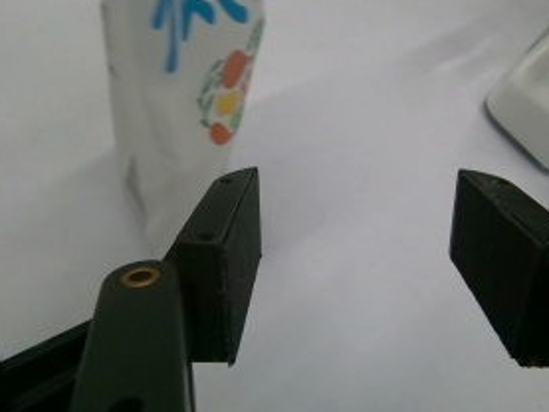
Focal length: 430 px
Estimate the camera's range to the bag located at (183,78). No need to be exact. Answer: approximately 0.12 metres
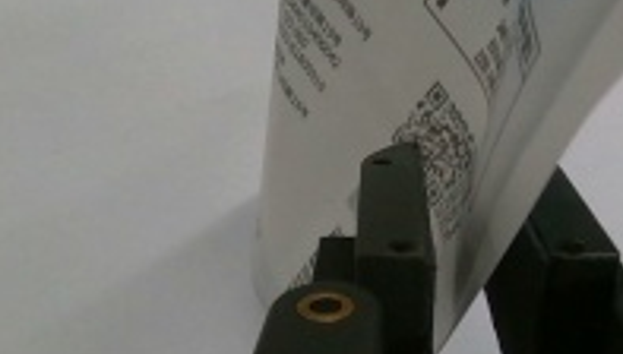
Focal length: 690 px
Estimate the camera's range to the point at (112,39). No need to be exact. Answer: approximately 0.20 metres
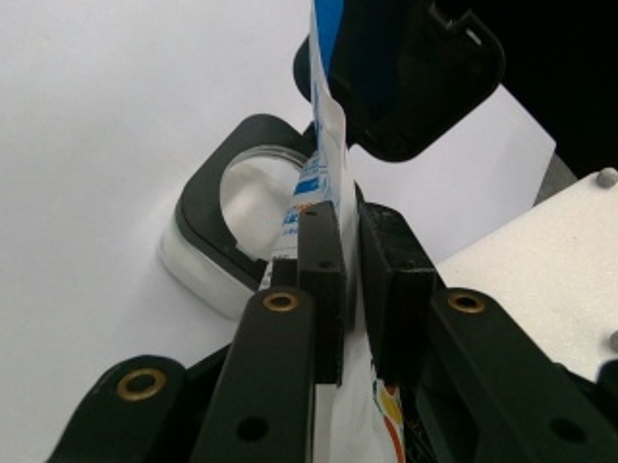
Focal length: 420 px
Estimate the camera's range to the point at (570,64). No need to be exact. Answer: approximately 0.80 metres
